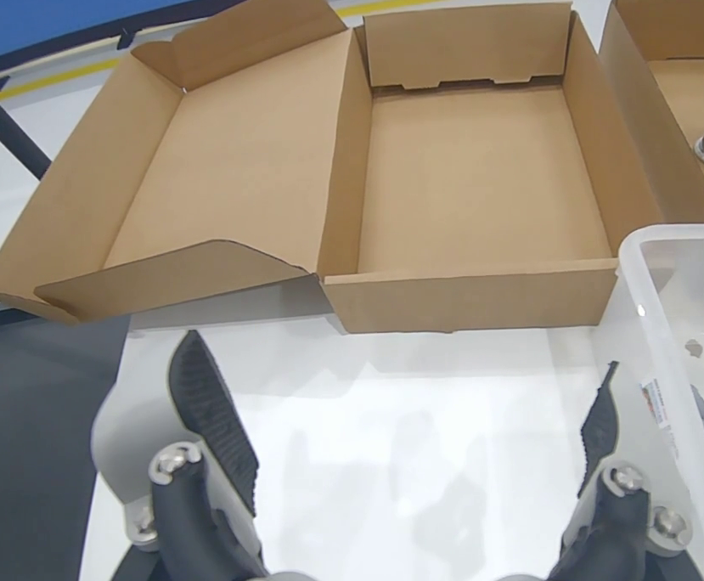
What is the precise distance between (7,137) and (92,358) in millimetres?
218

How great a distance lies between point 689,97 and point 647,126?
12.8 cm

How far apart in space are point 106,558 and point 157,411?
0.789 ft

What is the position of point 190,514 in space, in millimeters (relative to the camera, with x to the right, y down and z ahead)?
(-31, 42, 73)

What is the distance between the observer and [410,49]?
42.6 cm

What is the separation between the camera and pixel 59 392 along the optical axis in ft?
1.178

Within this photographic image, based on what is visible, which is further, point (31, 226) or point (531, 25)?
point (531, 25)

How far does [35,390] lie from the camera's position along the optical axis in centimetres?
37.0

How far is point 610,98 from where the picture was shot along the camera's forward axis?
32.3 cm

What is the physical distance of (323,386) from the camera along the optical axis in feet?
0.931

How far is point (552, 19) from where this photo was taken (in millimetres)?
399

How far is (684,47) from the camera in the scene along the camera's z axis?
0.422 metres

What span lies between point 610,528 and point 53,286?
1.070ft

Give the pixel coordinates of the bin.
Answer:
[697,234]

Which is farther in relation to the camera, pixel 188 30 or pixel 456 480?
pixel 188 30

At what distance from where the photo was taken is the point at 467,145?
40.2cm

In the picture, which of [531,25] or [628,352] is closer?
[628,352]

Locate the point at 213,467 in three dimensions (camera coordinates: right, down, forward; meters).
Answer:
(-0.030, 0.037, 0.084)
